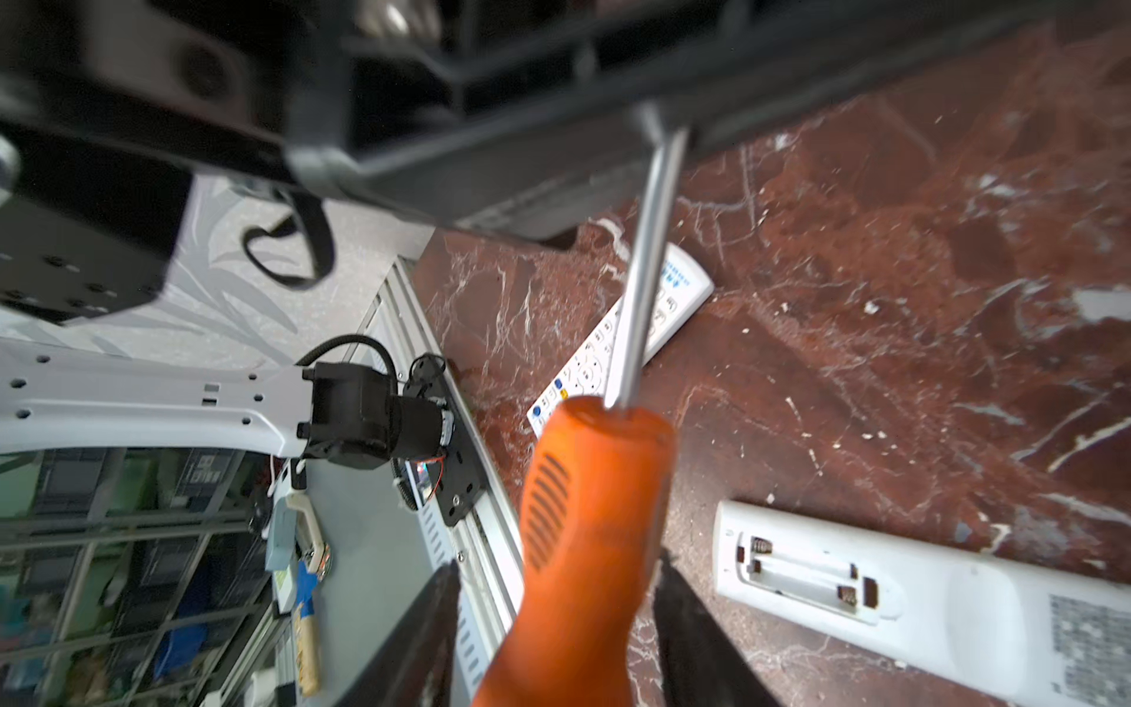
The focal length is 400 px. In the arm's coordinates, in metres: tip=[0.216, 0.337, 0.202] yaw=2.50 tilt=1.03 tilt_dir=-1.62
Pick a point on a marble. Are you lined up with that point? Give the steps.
Marble: at (893, 379)
Going straight down, the gripper lands at: (761, 535)
Gap right in the image ≈ 0.071 m
Gap up in the image ≈ 0.073 m
Image right, in the arm's axes = (cos(yaw), sin(yaw)) = (cos(2.50), sin(2.50)) = (-0.801, 0.598)
Image up, in the arm's axes = (-sin(yaw), cos(yaw)) = (-0.598, -0.801)
Move = gap right * image right + gap up * image up = 0.071 * (-0.801, 0.598) + 0.073 * (-0.598, -0.801) = (-0.101, -0.016) m
New position = tip + move = (0.216, 0.337) + (-0.101, -0.016) = (0.115, 0.321) m
Distance to move = sqrt((-0.101)^2 + (-0.016)^2) = 0.102 m
Lined up (within 0.02 m)? 0.102 >= 0.02, so no
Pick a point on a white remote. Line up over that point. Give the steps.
White remote: at (685, 290)
Going straight down, the gripper lands at: (761, 535)
Gap right in the image ≈ -0.024 m
Gap up in the image ≈ 0.143 m
Image right, in the arm's axes = (cos(yaw), sin(yaw)) = (cos(2.50), sin(2.50)) = (-0.801, 0.598)
Image up, in the arm's axes = (-sin(yaw), cos(yaw)) = (-0.598, -0.801)
Move = gap right * image right + gap up * image up = -0.024 * (-0.801, 0.598) + 0.143 * (-0.598, -0.801) = (-0.066, -0.129) m
New position = tip + move = (0.216, 0.337) + (-0.066, -0.129) = (0.150, 0.208) m
Distance to move = sqrt((-0.066)^2 + (-0.129)^2) = 0.145 m
Lined up before the move (within 0.02 m)? 0.145 >= 0.02, so no
